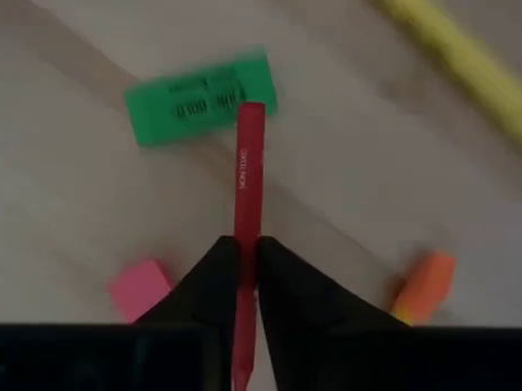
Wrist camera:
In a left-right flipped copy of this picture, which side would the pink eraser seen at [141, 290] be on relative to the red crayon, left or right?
Right.
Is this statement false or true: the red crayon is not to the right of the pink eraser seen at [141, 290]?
False.
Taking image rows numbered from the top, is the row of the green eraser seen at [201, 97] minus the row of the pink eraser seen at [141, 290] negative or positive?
Negative.
